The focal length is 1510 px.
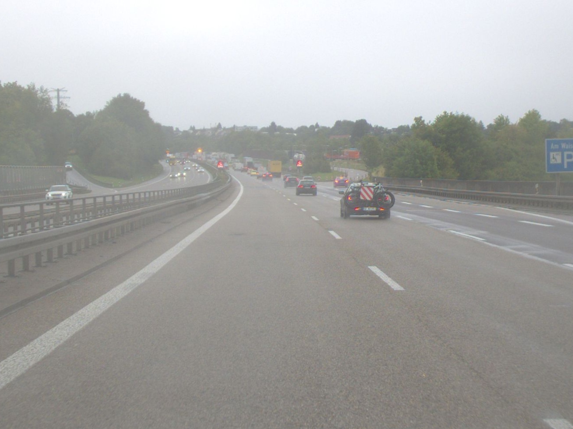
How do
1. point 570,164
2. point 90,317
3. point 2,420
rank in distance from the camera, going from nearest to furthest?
1. point 2,420
2. point 90,317
3. point 570,164

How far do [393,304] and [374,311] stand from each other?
0.88 metres

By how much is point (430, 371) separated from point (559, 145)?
66.4 m

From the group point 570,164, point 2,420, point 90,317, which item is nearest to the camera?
point 2,420

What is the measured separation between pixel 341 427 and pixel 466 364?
11.2 feet

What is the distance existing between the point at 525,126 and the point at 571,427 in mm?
69471

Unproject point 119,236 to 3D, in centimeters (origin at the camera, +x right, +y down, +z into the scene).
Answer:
(-401, 53, 3621)

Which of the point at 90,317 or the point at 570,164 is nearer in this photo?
the point at 90,317

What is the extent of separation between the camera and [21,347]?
46.5 ft

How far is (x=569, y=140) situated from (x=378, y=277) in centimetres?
5487

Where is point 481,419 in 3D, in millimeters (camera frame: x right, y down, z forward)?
(1274, 1336, 9900)

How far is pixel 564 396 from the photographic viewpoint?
11.1 metres

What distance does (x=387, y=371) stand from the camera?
12.3 metres

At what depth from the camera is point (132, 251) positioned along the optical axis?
103ft

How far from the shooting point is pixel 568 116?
77.7 metres

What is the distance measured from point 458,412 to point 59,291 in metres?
10.9

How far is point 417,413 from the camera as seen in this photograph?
10.1 meters

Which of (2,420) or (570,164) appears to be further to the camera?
(570,164)

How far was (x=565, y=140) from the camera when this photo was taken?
254 feet

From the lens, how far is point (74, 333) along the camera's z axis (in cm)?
1541

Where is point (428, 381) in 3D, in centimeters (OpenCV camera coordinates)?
(111, 129, 1175)

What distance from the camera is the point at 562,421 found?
9951 mm
